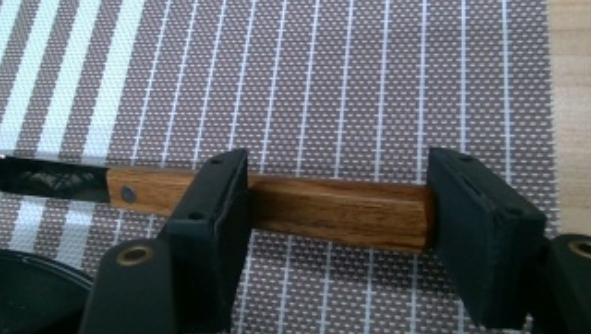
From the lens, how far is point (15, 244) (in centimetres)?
15.5

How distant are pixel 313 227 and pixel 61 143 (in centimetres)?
12.0

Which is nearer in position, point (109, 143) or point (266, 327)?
point (266, 327)

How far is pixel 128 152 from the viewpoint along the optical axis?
152 mm

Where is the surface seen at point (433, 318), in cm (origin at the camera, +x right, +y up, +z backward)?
(3.9, -4.2, -11.3)

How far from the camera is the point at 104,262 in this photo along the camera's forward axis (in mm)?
65

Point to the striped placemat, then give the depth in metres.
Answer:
(359, 41), 0.139 metres

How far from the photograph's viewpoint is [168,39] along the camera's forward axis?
0.526 feet

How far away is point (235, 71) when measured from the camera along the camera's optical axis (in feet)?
0.489

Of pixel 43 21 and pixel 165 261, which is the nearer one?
pixel 165 261

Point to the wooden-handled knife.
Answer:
(150, 189)

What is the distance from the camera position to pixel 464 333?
0.110 metres

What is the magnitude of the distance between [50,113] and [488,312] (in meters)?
0.172

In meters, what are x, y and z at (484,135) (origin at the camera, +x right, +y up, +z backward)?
(0.058, 0.010, -0.121)

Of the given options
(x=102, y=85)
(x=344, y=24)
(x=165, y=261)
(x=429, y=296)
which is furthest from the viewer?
(x=102, y=85)

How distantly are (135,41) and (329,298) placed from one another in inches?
4.96

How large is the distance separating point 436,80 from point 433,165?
4.9cm

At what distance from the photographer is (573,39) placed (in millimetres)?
121

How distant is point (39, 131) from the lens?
0.165 metres
